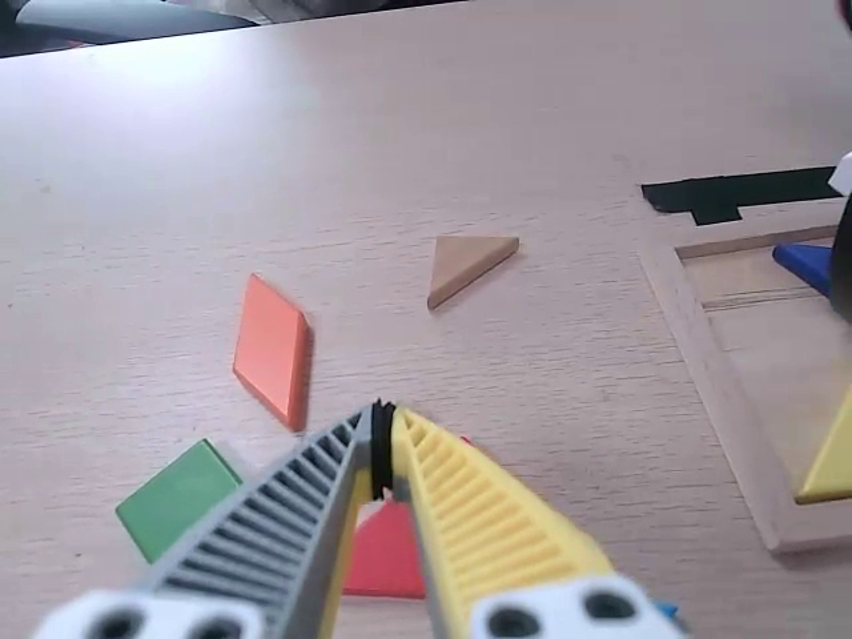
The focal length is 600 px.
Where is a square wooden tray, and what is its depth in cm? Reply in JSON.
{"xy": [686, 334], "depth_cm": 21.9}
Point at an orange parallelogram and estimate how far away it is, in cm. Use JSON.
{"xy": [269, 349], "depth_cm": 22.9}
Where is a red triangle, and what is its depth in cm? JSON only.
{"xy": [388, 551], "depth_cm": 18.3}
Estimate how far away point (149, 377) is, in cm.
23.8
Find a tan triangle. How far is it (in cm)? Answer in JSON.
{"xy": [469, 261], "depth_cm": 24.7}
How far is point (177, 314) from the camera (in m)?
0.26
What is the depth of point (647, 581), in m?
0.18
